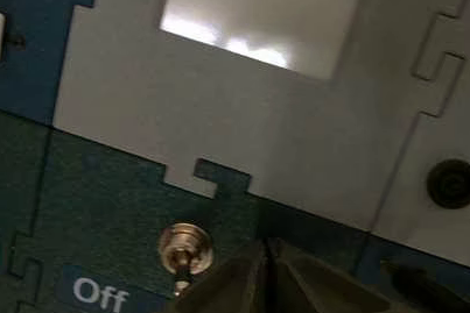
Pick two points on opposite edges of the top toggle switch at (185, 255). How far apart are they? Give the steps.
Actual size: about 1.7 cm
Opposite edges: (162, 265), (211, 245)
Size in the image = sqrt((211 - 162)^2 + (265 - 245)^2) = 53 px
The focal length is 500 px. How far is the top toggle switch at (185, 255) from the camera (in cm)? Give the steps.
Distance = focal length * actual size / size in the image = 500 * 1.7 / 53 = 16.0 cm
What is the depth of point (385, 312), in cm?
8.7
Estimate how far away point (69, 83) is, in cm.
14.8
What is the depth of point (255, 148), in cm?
14.5
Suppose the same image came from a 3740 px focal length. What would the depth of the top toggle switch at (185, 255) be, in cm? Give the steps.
Distance = focal length * actual size / size in the image = 3740 * 1.7 / 53 = 120.0 cm
